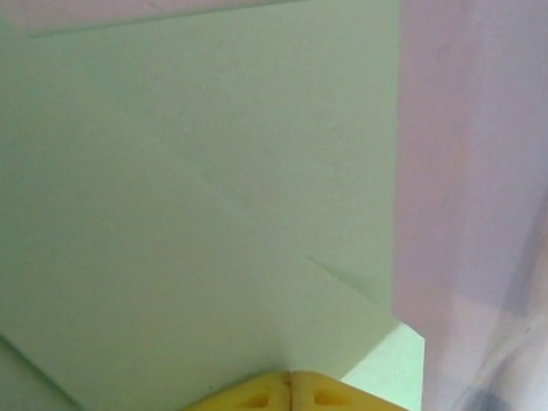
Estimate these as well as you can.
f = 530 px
How distant is pixel (280, 57) from the layered paper located at (188, 190)?
(a) 0.6 centimetres
(b) 2.5 centimetres
(c) 0.3 centimetres
(d) 1.2 centimetres
Answer:
b
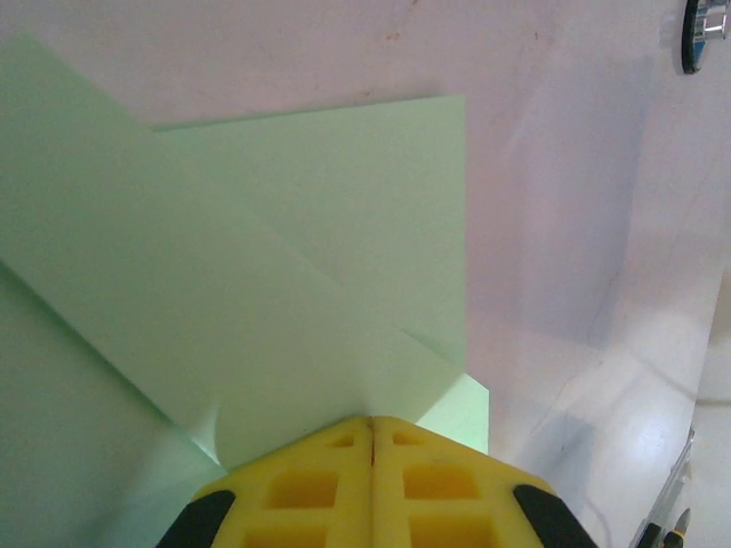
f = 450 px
How distant is pixel (280, 126) from pixel (203, 499)?
(a) 8.9 centimetres
(b) 2.1 centimetres
(c) 5.5 centimetres
(d) 3.4 centimetres
Answer:
c
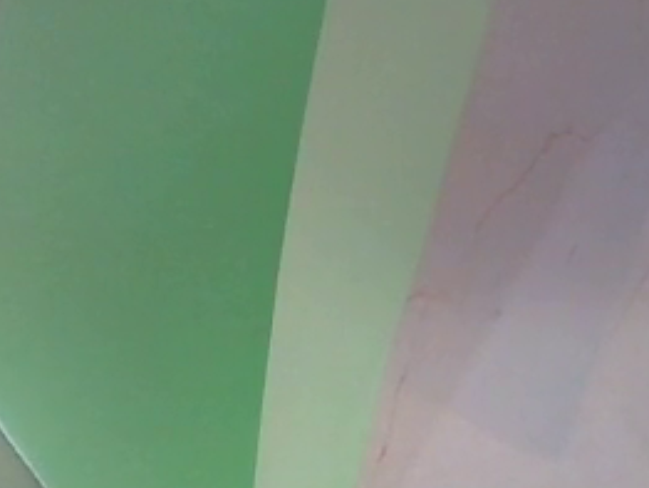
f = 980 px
How distant is the sheet located at (159, 189) from pixel (117, 92)?
Answer:
1.5 centimetres
